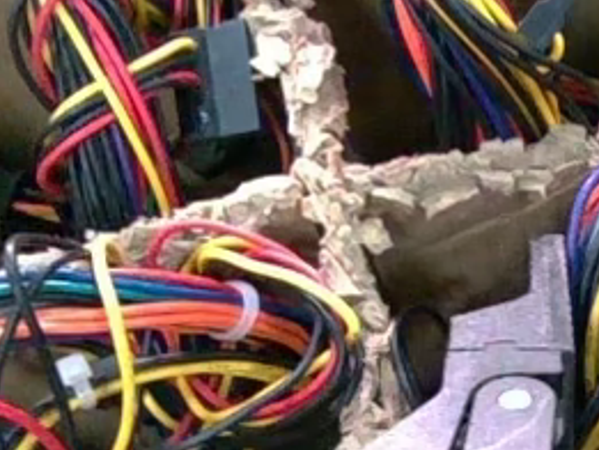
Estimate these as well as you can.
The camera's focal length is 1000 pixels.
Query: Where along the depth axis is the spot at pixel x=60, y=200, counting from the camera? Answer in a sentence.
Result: The depth at the spot at pixel x=60, y=200 is 21.7cm.
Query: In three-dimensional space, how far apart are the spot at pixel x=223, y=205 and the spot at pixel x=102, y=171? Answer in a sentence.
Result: The Euclidean distance from the spot at pixel x=223, y=205 to the spot at pixel x=102, y=171 measures 2.9cm.
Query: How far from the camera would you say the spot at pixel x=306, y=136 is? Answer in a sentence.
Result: The distance between the lens and the spot at pixel x=306, y=136 is 19.3cm.
